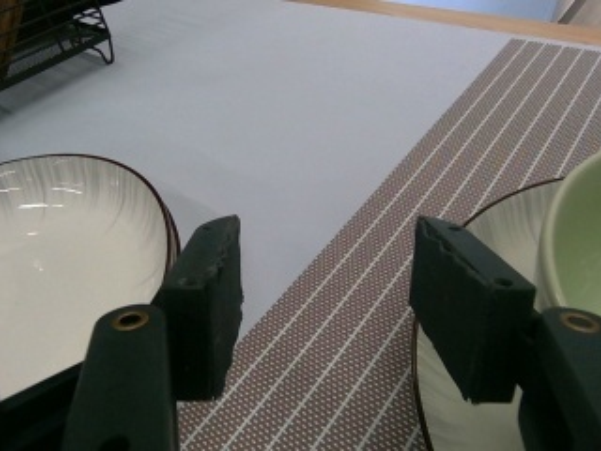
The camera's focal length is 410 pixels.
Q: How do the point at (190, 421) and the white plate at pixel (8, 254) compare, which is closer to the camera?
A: the point at (190, 421)
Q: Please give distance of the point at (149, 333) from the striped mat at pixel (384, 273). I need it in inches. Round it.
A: 6 in
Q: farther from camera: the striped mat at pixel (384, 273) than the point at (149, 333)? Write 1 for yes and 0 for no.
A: 1
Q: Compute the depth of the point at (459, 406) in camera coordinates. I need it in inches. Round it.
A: 5 in
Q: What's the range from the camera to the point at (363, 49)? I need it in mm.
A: 344 mm
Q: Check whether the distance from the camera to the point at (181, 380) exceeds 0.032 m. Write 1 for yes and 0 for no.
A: 1
